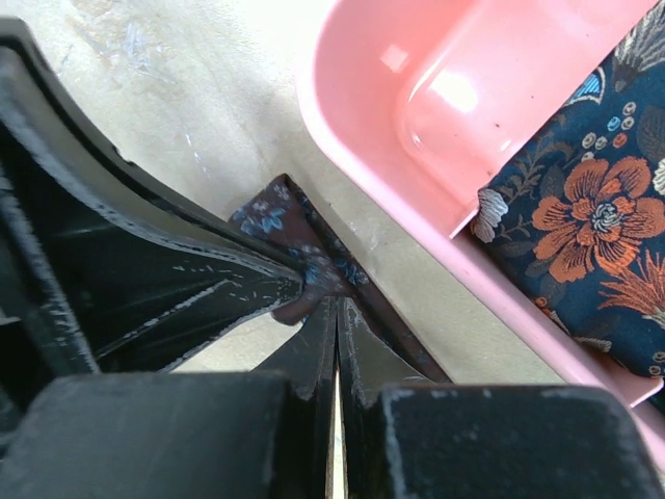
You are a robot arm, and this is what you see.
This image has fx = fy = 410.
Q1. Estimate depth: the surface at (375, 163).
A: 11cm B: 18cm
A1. A: 11cm

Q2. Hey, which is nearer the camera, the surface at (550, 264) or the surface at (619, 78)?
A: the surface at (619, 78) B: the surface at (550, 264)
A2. A: the surface at (619, 78)

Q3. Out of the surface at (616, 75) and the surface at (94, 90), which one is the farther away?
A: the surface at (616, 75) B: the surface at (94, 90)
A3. B: the surface at (94, 90)

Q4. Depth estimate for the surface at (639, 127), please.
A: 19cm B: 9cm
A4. B: 9cm

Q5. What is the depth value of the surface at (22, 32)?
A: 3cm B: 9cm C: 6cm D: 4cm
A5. B: 9cm

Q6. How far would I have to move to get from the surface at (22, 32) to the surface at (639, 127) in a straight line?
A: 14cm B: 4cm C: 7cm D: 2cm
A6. A: 14cm

